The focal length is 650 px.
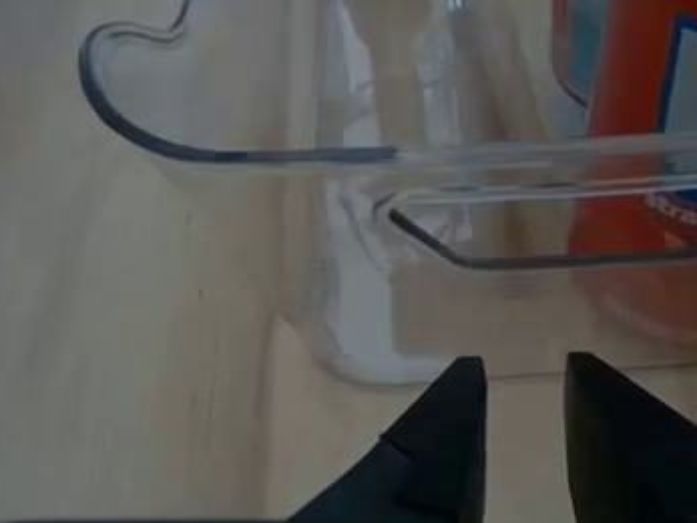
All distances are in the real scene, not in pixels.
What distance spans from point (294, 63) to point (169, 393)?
14.1 centimetres

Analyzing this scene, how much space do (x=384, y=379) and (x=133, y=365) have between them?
76mm

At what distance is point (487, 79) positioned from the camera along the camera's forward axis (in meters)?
0.25

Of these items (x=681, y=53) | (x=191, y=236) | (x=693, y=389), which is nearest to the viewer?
(x=681, y=53)

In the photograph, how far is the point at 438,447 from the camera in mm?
70

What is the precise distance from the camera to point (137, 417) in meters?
0.20

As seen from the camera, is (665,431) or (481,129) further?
(481,129)

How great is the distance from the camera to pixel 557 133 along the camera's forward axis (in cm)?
22.8

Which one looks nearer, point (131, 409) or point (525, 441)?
point (525, 441)

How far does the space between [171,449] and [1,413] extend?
0.05m

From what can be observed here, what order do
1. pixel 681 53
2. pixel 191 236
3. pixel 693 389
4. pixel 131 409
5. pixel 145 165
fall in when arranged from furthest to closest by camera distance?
pixel 145 165, pixel 191 236, pixel 131 409, pixel 693 389, pixel 681 53

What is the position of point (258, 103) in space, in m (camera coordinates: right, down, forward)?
(-0.034, -0.061, 0.260)

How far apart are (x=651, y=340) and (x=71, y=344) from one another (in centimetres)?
17.3

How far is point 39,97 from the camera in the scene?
281mm

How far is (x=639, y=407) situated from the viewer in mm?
77

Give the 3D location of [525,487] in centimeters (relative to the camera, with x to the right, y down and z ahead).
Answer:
(4.6, 5.9, 16.4)

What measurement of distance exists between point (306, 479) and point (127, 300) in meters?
0.09

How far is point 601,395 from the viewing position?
3.22 inches

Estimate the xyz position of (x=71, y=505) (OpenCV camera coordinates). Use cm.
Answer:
(-7.3, 6.5, 18.4)

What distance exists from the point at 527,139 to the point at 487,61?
0.146 feet

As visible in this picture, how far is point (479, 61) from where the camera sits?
0.25 meters

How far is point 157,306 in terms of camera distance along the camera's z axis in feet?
0.70

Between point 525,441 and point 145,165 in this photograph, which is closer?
point 525,441
